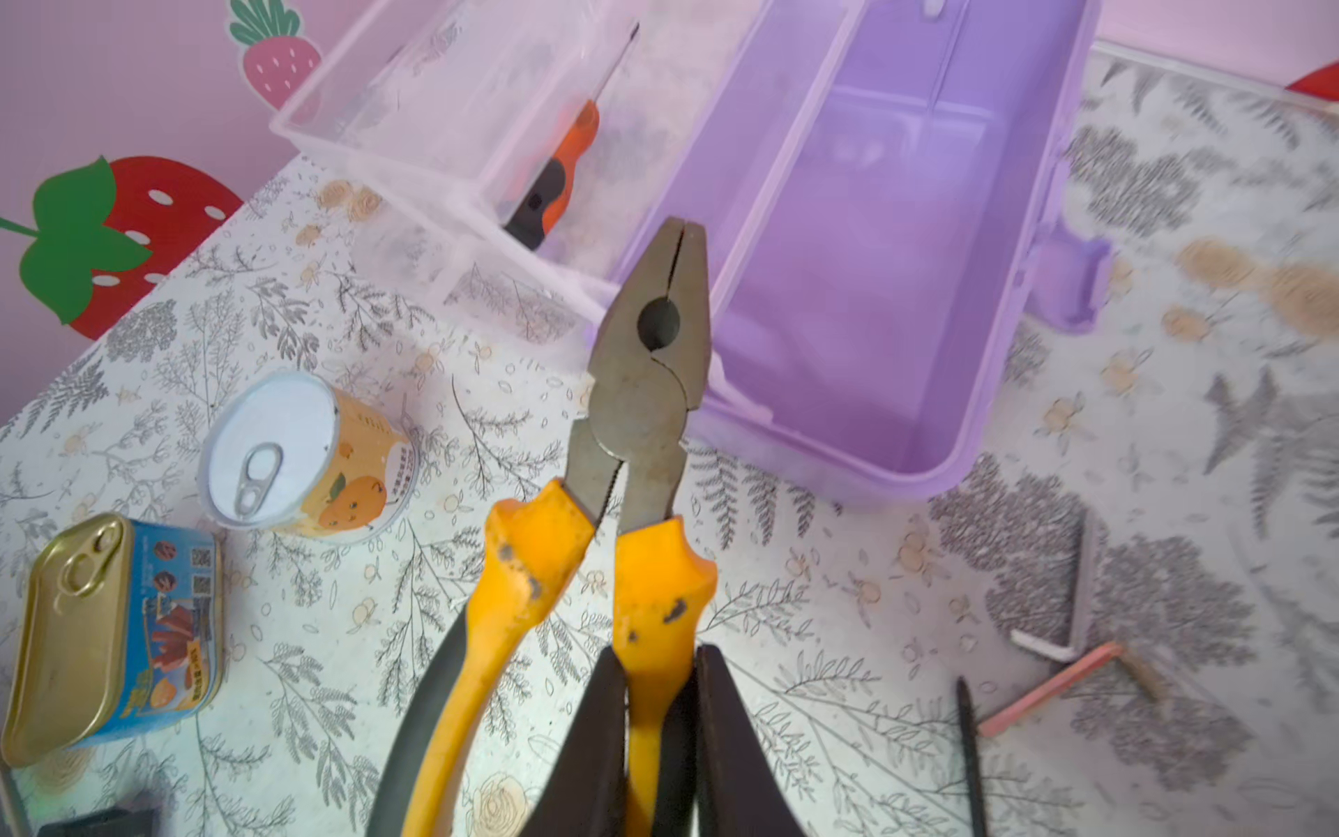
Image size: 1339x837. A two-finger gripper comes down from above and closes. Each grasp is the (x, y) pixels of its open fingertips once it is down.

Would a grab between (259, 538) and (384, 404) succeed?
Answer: Yes

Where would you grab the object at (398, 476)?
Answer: [[275, 552], [361, 385]]

